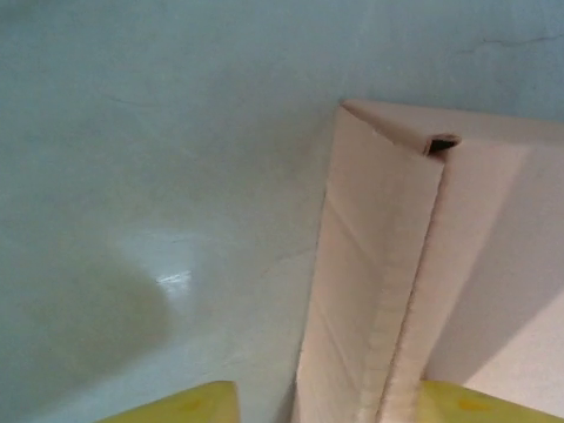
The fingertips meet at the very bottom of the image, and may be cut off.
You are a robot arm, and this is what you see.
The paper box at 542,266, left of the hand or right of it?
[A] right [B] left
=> [A] right
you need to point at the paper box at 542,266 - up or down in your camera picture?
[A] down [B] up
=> [B] up
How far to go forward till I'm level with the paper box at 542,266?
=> 7 millimeters
